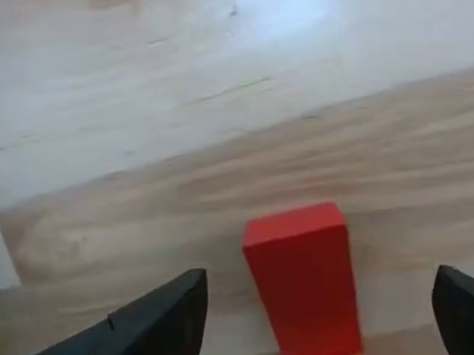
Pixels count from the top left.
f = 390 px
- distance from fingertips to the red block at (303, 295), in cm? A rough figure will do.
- 2 cm
